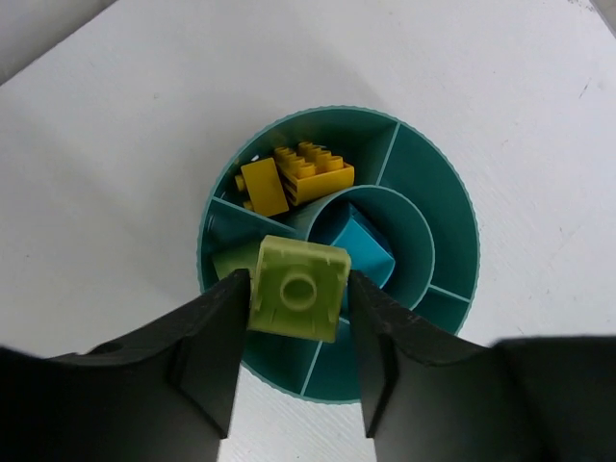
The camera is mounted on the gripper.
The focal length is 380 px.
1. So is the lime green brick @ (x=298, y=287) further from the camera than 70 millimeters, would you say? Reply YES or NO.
YES.
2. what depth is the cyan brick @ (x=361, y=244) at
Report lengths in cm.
Its depth is about 17.8 centimeters.
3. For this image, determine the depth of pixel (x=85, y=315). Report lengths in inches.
9.5 inches, roughly.
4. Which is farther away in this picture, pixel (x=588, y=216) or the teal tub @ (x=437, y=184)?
My answer is pixel (x=588, y=216).
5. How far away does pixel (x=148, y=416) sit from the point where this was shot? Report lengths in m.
Roughly 0.062 meters from the viewpoint.
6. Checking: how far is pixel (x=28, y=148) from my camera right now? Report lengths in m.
Somewhere near 0.235 meters.
